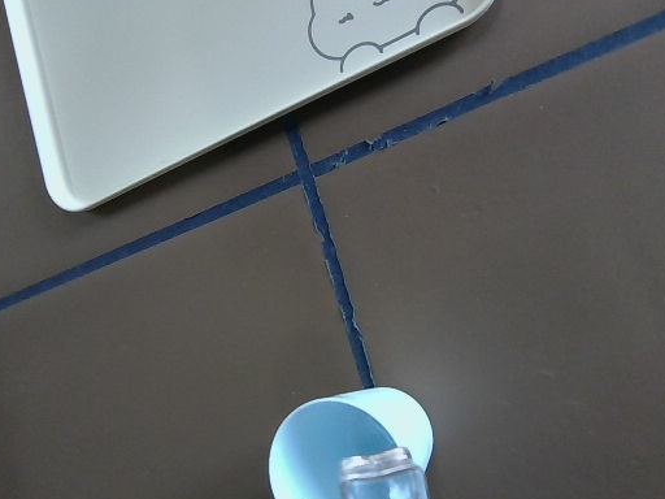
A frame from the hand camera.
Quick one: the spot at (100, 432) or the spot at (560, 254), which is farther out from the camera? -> spot at (100, 432)
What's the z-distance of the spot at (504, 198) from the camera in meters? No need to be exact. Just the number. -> 0.35
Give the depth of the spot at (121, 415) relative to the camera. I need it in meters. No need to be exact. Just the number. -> 0.47
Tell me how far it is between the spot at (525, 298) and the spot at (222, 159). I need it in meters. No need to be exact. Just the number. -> 0.23
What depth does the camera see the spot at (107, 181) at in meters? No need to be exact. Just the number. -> 0.47
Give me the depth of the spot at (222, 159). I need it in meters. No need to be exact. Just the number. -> 0.43
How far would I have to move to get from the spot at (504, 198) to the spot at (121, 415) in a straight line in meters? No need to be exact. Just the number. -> 0.33
